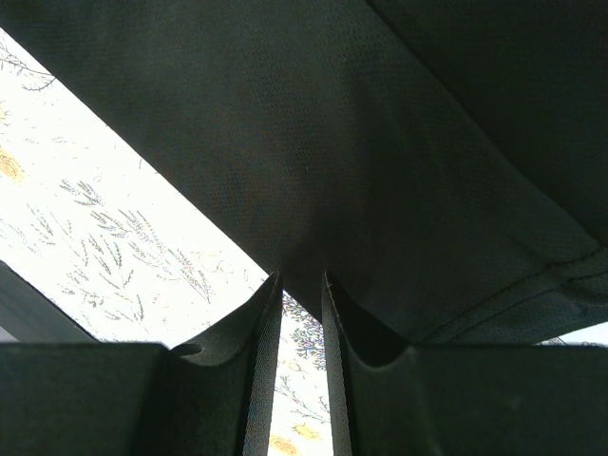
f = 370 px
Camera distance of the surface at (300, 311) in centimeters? 18.3 cm
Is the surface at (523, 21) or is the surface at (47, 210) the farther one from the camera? the surface at (47, 210)
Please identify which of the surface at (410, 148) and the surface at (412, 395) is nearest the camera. the surface at (412, 395)
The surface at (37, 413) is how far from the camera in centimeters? 3.1 cm
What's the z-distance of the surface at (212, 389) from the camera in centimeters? 4.8 cm
